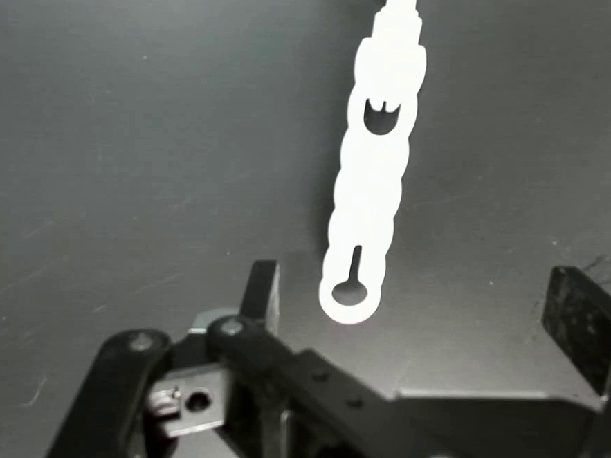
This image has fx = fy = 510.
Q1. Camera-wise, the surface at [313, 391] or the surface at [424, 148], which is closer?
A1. The surface at [313, 391].

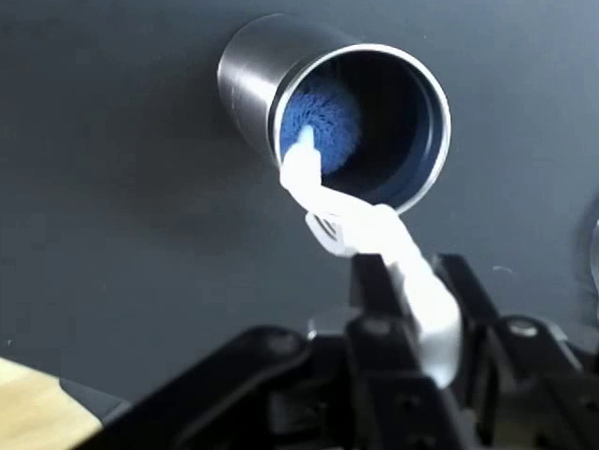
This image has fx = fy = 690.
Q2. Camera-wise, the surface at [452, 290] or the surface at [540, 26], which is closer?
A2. The surface at [452, 290].

